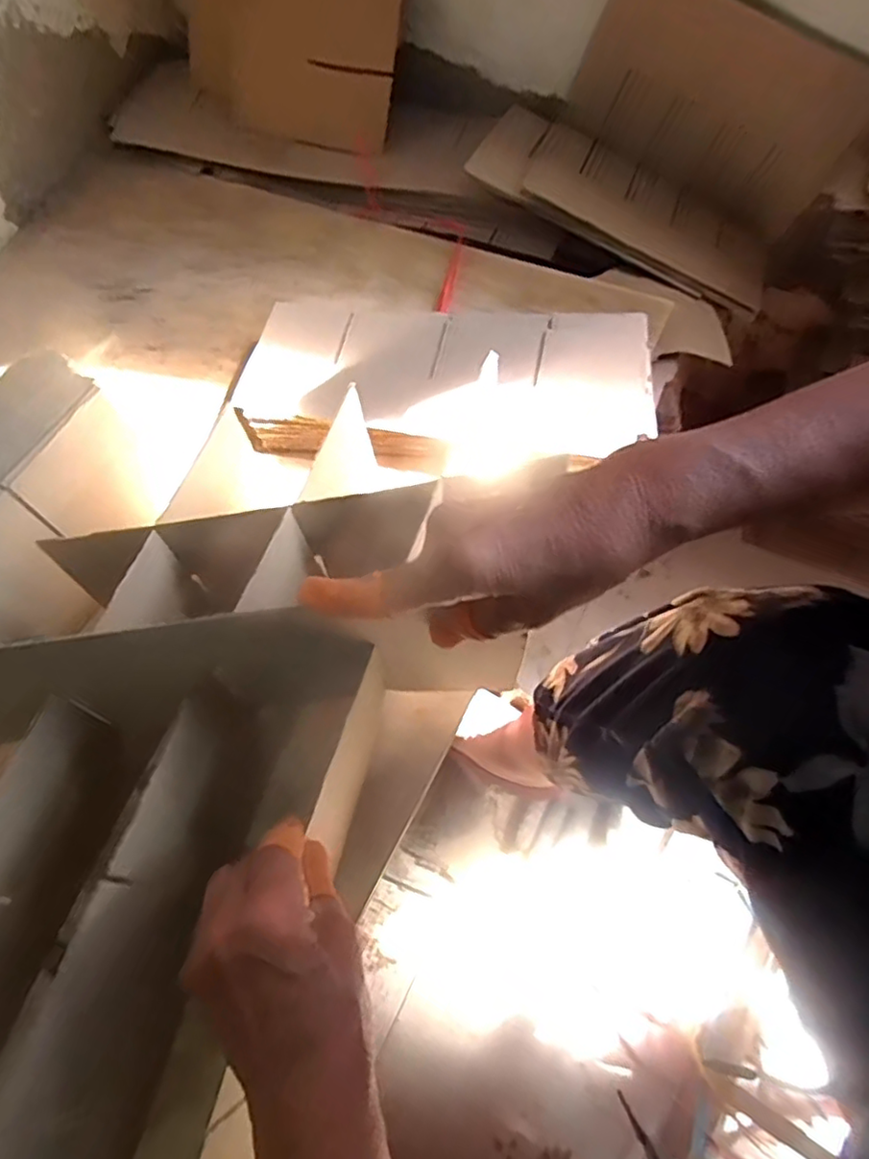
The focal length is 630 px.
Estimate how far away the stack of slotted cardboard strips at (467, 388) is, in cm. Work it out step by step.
Edges: (235, 388), (655, 404)
Actual size ≈ 38.8 cm
Size in the image = √((655 − 235)² + (404 − 388)²) = 420 px
Distance = focal length × actual size ÷ size in the image = 630 × 38.8 ÷ 420 = 58.2 cm
